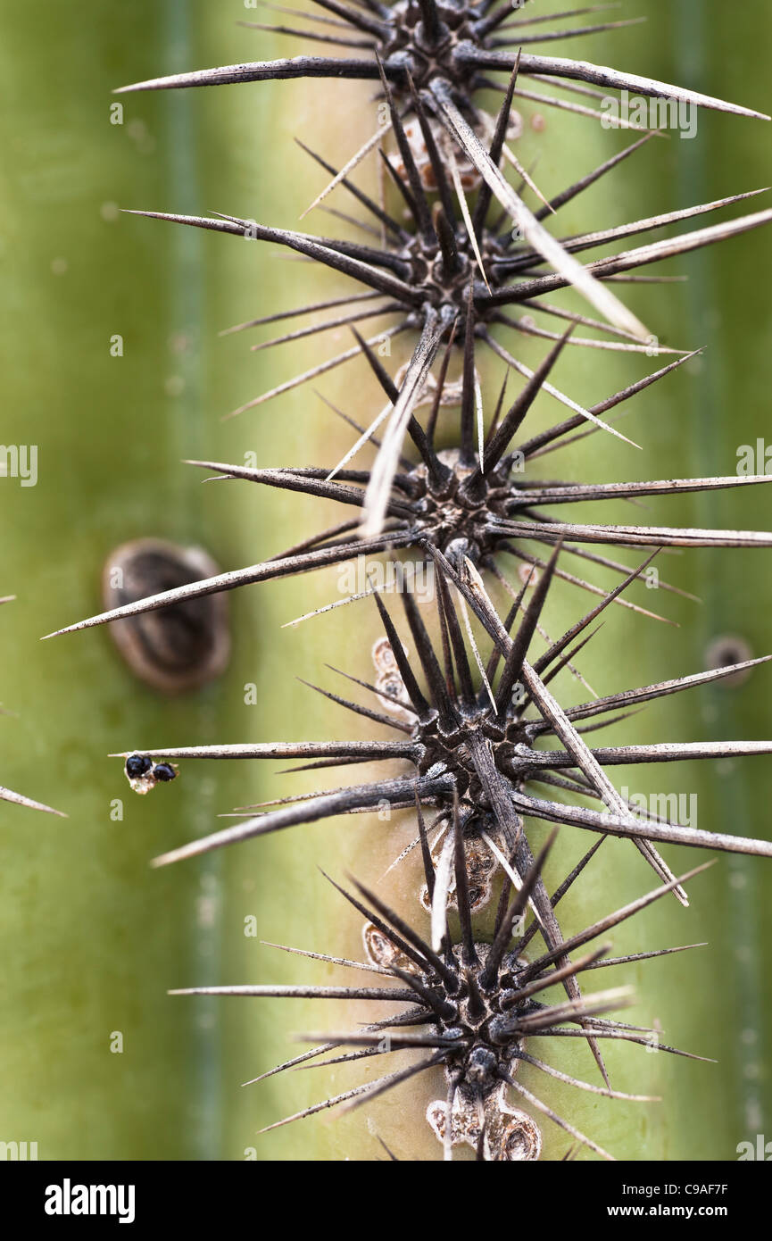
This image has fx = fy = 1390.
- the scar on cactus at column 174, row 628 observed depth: 0.145 metres
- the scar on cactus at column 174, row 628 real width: 0.012 metres
